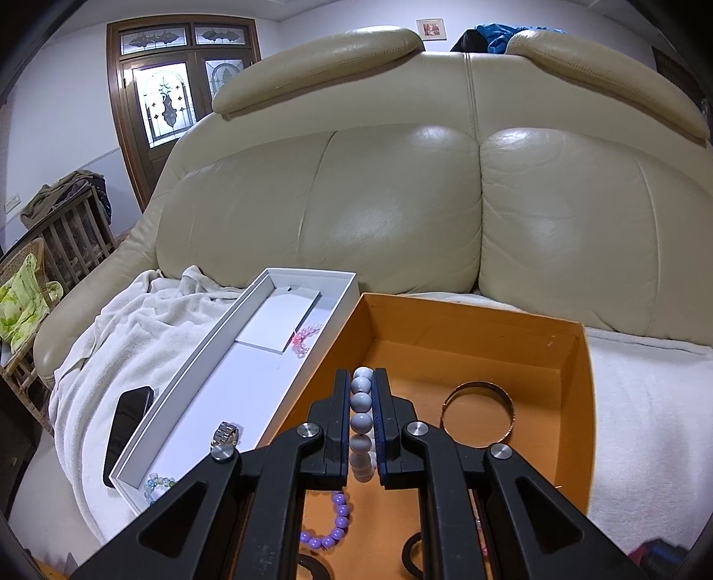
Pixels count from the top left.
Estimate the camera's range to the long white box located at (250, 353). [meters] 0.294
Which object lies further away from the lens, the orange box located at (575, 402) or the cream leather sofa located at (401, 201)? cream leather sofa
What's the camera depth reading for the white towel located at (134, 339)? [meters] 0.324
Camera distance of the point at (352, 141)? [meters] 0.373
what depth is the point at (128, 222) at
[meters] 1.720
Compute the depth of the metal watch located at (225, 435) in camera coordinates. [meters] 0.205
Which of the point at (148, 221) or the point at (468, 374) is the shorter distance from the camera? point at (468, 374)
